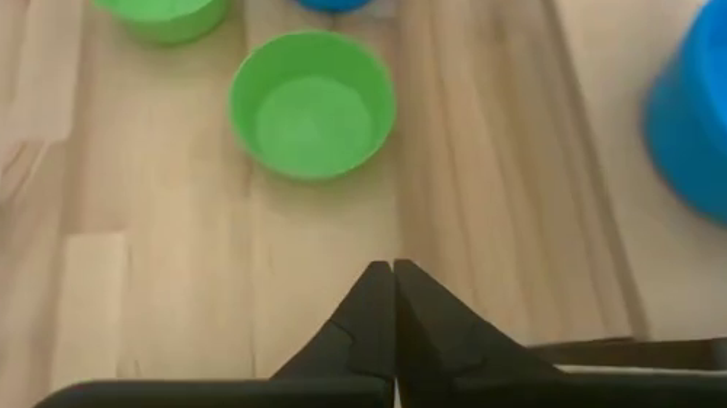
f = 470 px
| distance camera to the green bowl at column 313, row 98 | 38 centimetres |
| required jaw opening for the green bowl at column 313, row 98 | 12 centimetres |
